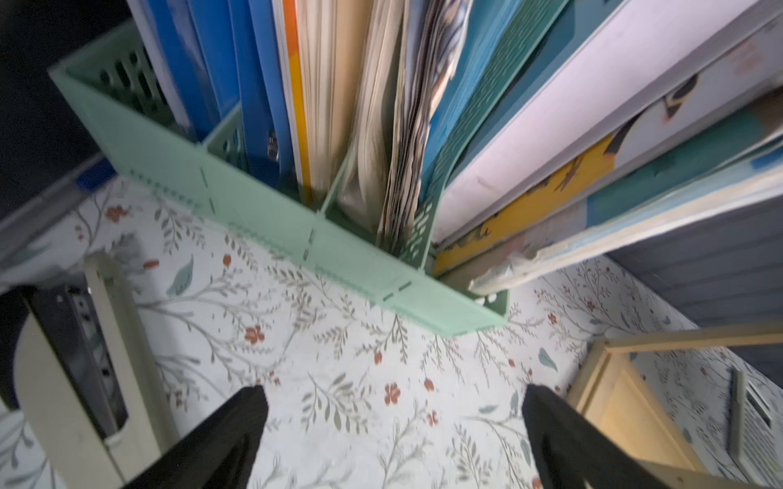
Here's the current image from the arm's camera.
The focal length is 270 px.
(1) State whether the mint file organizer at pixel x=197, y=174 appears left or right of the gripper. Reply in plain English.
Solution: Measured against the claw, the mint file organizer at pixel x=197, y=174 lies left.
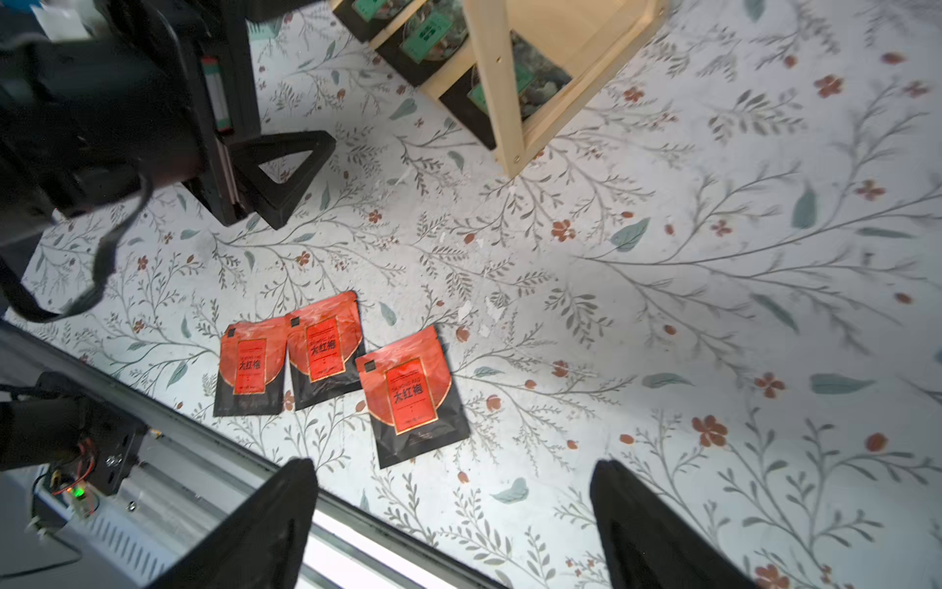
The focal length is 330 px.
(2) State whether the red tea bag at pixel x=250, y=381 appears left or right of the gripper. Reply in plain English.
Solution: Measured against the claw, the red tea bag at pixel x=250, y=381 lies left.
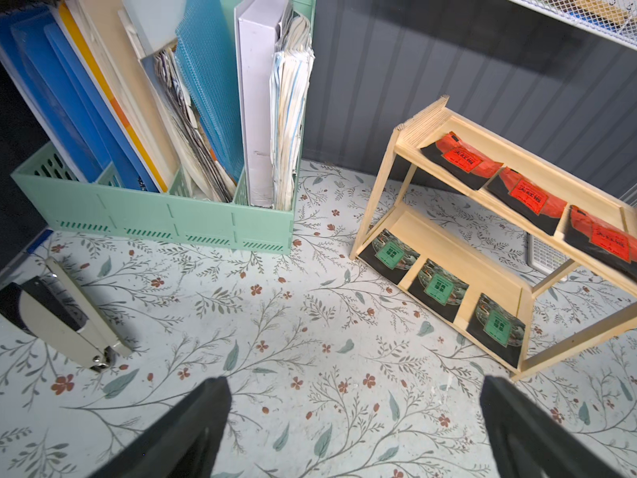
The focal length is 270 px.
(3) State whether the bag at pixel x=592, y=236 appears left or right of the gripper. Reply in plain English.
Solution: Measured against the claw, the bag at pixel x=592, y=236 lies right.
